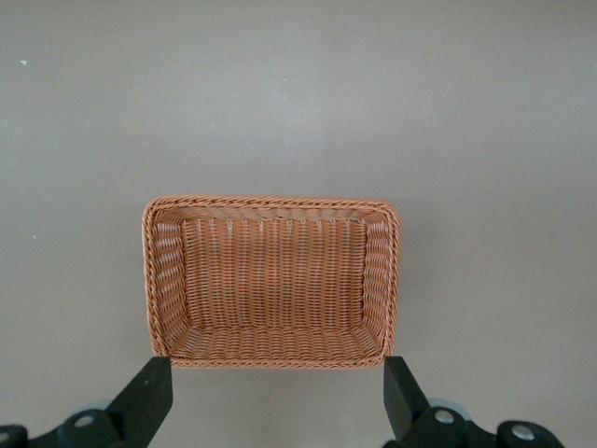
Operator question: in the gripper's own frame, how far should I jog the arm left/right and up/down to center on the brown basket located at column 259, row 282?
Left 2.1in, down 2.1in.

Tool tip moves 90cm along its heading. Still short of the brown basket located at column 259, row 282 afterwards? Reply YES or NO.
NO.

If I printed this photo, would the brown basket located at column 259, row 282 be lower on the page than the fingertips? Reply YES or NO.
NO.

